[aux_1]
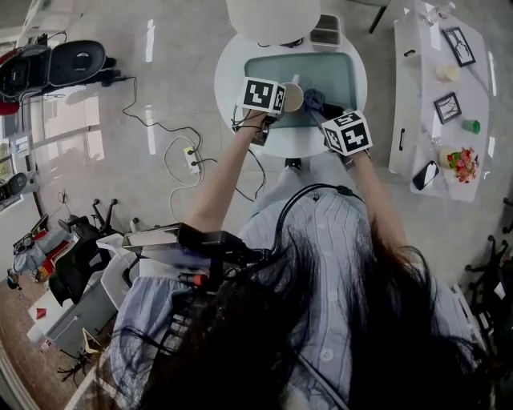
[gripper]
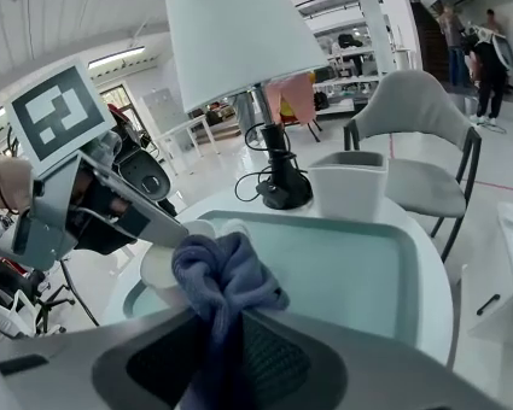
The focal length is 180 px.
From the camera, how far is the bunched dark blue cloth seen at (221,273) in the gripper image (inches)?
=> approximately 3.5 inches
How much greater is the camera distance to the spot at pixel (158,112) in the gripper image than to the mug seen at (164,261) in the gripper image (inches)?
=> approximately 136.5 inches
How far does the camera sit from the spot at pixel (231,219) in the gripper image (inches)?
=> approximately 13.1 inches
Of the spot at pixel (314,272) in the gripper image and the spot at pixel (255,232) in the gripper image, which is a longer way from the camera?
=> the spot at pixel (255,232) in the gripper image
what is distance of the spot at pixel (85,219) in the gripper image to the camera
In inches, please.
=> approximately 4.3 inches
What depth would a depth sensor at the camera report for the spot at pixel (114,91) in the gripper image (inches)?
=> approximately 121.0 inches
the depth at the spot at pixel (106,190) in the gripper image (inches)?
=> approximately 4.3 inches
